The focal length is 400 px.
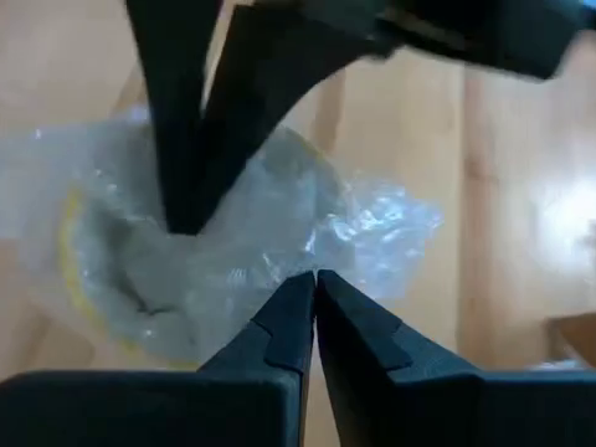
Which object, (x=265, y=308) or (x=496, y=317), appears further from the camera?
(x=496, y=317)

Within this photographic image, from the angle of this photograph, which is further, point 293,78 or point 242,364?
point 293,78

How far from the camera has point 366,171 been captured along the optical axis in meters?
0.217

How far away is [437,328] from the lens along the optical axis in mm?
199

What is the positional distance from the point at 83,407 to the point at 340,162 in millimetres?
191

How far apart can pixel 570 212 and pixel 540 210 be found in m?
0.021

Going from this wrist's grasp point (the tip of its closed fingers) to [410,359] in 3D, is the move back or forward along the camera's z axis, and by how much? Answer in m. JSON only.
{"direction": "back", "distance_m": 0.047}

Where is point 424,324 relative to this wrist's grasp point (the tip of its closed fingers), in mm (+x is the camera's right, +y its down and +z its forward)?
(54, 30, 89)

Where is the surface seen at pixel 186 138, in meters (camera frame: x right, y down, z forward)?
(-0.025, -0.019, 0.091)

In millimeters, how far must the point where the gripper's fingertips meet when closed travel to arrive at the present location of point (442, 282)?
118

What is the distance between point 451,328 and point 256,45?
17.2cm

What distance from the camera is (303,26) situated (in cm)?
7.6

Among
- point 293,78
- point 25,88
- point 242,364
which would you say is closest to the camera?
point 242,364

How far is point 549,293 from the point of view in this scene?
220mm

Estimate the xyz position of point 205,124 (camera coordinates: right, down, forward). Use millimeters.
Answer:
(-21, -22, 89)

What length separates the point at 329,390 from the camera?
89mm

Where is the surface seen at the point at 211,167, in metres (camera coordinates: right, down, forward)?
(-0.021, -0.014, 0.097)

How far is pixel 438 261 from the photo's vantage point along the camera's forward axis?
0.688 ft

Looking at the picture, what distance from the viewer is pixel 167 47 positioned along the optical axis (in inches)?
2.99

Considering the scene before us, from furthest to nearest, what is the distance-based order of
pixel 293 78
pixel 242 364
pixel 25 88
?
pixel 25 88
pixel 293 78
pixel 242 364

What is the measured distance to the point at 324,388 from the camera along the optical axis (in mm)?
182

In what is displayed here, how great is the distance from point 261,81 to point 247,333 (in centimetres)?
4.9

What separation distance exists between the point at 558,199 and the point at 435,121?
0.087 metres

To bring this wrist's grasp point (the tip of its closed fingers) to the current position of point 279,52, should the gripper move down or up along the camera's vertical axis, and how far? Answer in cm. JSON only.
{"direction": "up", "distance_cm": 5.2}

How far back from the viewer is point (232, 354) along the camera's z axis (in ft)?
0.204

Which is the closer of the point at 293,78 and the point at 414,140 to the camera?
the point at 293,78

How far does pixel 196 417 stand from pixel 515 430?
1.16 inches
